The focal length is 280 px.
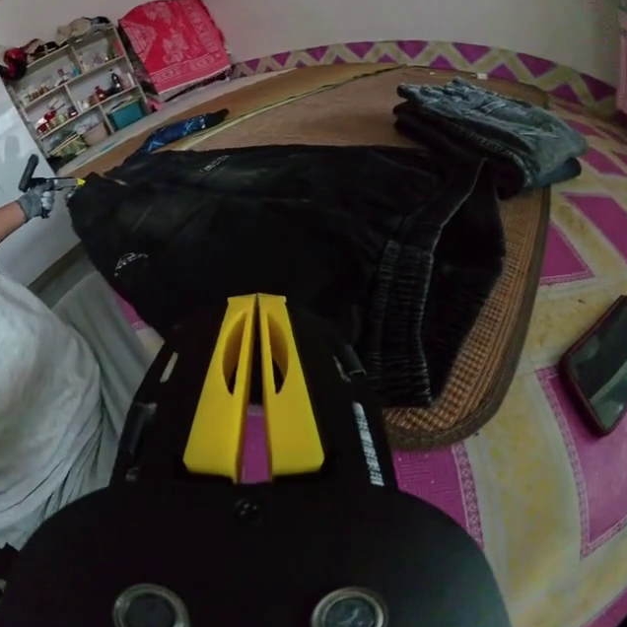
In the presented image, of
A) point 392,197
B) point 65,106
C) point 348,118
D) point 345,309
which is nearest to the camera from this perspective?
point 345,309

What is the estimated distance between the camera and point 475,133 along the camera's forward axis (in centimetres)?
50.9

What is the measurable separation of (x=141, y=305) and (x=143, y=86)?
3.97 m

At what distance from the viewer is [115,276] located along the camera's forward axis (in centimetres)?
50.4

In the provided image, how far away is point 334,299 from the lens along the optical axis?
1.211 ft

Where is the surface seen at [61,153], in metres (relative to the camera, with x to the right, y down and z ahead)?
(-3.007, -2.009, 2.092)

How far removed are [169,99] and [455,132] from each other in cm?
368.8

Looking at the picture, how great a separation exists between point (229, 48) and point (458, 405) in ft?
14.86

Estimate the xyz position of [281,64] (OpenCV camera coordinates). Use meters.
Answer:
(-0.207, -2.961, 2.510)

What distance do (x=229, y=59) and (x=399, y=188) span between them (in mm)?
4049

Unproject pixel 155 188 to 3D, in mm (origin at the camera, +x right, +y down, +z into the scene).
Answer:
(-471, -386, 701)

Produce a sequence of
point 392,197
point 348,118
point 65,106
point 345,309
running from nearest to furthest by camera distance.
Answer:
point 345,309 < point 392,197 < point 348,118 < point 65,106

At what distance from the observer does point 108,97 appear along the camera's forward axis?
7.210ft

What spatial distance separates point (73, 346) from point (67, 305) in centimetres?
43.9

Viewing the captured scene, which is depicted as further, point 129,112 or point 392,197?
point 129,112

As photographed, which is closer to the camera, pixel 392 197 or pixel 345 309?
pixel 345 309

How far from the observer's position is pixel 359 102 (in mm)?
1079

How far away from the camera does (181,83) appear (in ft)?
8.19

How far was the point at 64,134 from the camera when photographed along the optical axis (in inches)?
81.49

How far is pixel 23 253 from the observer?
1.94m

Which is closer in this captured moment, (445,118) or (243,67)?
(445,118)

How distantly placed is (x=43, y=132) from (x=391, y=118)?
396.9 cm

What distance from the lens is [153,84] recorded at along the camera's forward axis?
2289 mm
